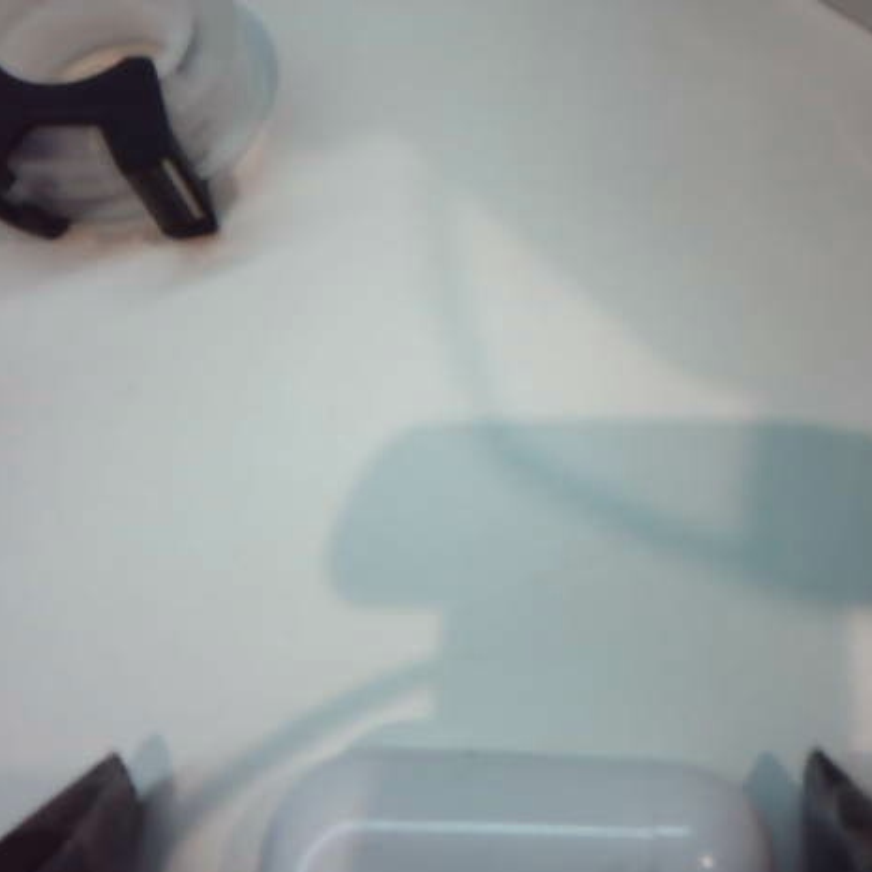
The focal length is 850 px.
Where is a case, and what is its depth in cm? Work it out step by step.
Pixel: (516, 826)
Edges: (269, 823), (758, 823)
Size in pixels = 758 - 269 = 489 px
Physical size ≈ 5.4 cm
Distance = focal length · physical size / size in pixels = 850 · 5.4 / 489 = 9.4 cm
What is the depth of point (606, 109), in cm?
12.6
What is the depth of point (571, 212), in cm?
12.1
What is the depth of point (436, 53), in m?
0.129
